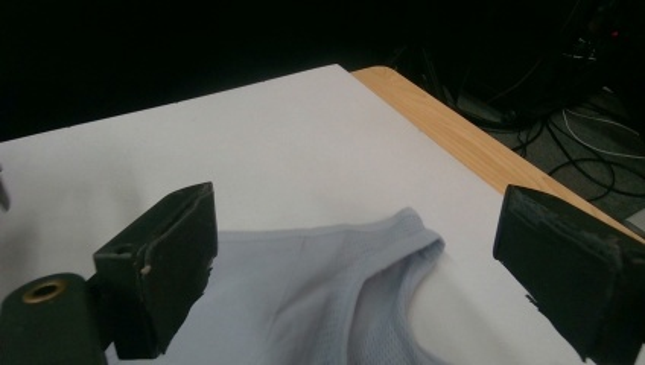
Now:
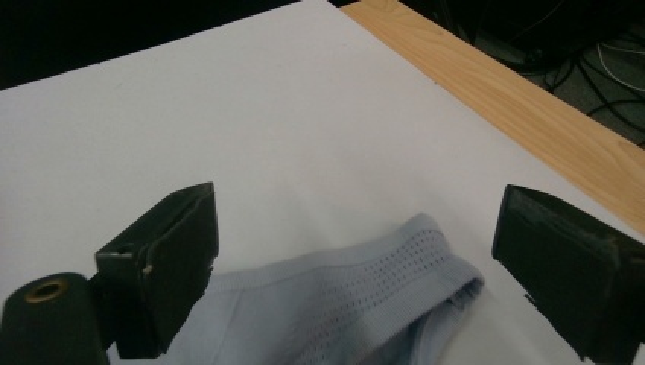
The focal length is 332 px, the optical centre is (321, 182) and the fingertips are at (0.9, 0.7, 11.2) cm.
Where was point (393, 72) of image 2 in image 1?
[390, 122]
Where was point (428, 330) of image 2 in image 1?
[409, 271]
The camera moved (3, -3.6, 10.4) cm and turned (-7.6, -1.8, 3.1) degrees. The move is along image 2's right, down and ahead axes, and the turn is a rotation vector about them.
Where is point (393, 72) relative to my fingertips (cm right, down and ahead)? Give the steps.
Match in image 1: (390, 122)
Lens distortion: small
Corrected for the turn = (390, 122) rotated by (7.6, 1.8, -3.1) degrees = (399, 70)
Parallax in x = 399 - 393 = 6 px, too small to triangulate
Estimated depth: about 29.8 cm
Right of the camera = (x - centre x) * depth / focal length = (393 - 321) * 29.8 / 332 = 6.5 cm
Down from the camera = (y - centre y) * depth / focal length = (72 - 182) * 29.8 / 332 = -9.9 cm
From the fingertips = (right, down, depth) - fingertips = (6.5, -9.9, 29.8) - (0.9, 0.7, 11.2) = (5.6, -10.6, 18.6) cm
Would the fingertips close on that exact spot? no
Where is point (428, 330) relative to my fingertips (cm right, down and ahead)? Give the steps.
Match in image 1: (409, 271)
Lens distortion: small
Corrected for the turn = (409, 271) rotated by (7.6, 1.8, -3.1) degrees = (421, 221)
Parallax in y = 221 - 330 = -109 px
Pixels from centre = 221 - 182 = 39 px
Depth = (focal length * move down - pixels from centre * move ahead) / parallax = (332 * (-3.6) - 39 * 10.4) / (-109) = (-1195.2 - 405.6) / (-109) = -1600.8 / (-109) = 14.7 cm
Right of the camera = (x - centre x) * depth / focal length = (428 - 321) * 14.7 / 332 = 4.7 cm
Down from the camera = (y - centre y) * depth / focal length = (330 - 182) * 14.7 / 332 = 6.6 cm
From the fingertips = (right, down, depth) - fingertips = (4.7, 6.6, 14.7) - (0.9, 0.7, 11.2) = (3.8, 5.9, 3.5) cm
Would the fingertips close on that exact spot? no
